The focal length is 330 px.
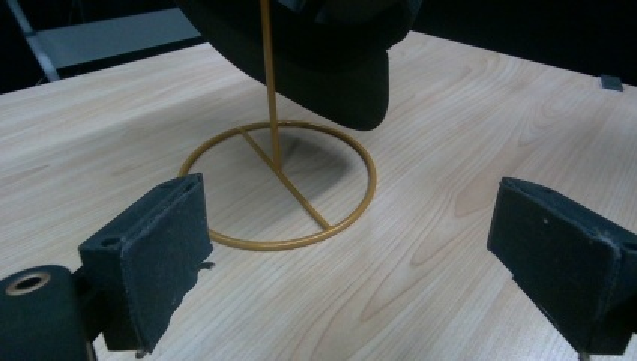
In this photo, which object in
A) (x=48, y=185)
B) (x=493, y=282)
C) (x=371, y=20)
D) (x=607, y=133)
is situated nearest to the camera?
(x=371, y=20)

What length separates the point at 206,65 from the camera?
45.6cm

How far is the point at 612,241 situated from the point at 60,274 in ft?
0.334

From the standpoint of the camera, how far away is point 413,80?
41.6cm

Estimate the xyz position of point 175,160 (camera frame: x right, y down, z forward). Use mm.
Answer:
(-127, -18, 287)

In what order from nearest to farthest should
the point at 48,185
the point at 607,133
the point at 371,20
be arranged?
the point at 371,20, the point at 48,185, the point at 607,133

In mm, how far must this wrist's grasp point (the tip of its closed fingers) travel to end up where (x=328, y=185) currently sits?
146

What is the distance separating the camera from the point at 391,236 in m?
0.221

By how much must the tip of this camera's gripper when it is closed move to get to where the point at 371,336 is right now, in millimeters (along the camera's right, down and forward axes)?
(18, 73, 56)

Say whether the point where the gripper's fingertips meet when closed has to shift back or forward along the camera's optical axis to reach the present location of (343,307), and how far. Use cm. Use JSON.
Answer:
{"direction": "forward", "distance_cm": 6.8}

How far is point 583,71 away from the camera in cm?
49.3

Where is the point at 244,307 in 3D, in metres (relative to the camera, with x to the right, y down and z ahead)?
(-0.042, 0.071, 0.181)

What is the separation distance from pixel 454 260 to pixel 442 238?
0.061 feet

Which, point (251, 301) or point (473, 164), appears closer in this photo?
point (251, 301)

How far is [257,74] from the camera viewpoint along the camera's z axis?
0.852ft

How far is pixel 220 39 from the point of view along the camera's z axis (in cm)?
24.6

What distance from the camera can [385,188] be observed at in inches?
10.15

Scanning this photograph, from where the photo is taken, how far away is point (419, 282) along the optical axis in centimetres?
19.4

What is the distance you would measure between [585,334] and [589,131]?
34.7cm

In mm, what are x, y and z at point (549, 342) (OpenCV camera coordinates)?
(119, 83, 167)

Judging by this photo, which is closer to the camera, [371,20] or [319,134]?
[371,20]

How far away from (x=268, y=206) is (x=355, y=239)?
6.9 cm

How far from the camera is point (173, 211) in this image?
77 millimetres

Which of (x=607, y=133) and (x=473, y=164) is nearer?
(x=473, y=164)

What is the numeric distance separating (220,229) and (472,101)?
31.1 cm

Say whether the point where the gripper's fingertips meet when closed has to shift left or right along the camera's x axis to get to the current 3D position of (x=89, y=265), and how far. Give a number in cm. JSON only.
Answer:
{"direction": "left", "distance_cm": 5.2}

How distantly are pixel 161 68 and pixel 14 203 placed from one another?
0.266 metres
